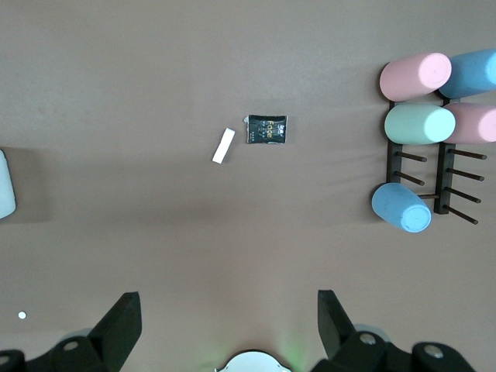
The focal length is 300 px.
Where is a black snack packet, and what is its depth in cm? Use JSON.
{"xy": [266, 129], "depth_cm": 58.3}
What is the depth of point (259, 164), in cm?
61.5
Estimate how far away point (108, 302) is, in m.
0.697
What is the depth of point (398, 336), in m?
0.722
